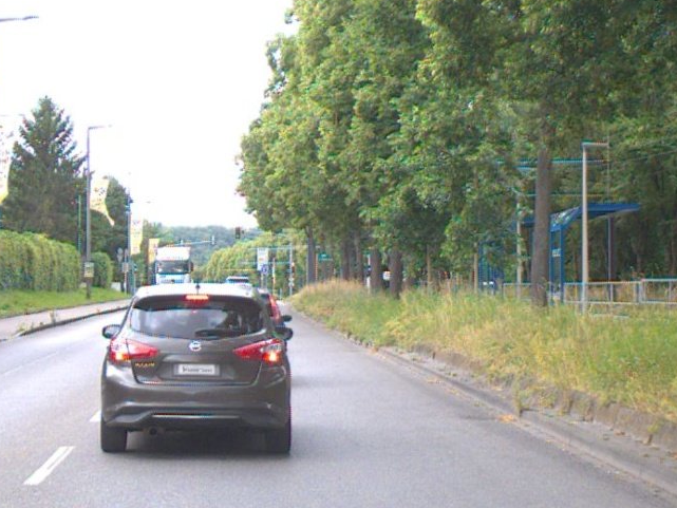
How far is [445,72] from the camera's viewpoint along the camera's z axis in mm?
25729

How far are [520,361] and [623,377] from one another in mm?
5224

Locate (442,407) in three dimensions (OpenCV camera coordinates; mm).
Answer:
(1359, 1926, 22529)

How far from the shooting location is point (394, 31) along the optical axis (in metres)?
30.2

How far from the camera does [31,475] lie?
551 inches

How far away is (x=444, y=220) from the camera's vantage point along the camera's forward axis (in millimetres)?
47896

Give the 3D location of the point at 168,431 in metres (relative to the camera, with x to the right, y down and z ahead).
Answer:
(-1.52, 1.52, 15.17)

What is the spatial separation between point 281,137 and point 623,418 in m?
59.3

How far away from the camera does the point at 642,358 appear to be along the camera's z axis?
17.3 metres

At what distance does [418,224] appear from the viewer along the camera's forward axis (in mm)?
47505

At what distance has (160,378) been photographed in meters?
15.0

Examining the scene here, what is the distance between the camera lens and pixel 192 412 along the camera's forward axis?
48.8ft

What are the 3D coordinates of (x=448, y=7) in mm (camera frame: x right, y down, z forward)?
(1581, -3404, 24875)

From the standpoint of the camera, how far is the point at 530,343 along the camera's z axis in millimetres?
23194

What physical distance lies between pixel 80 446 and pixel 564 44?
9599mm
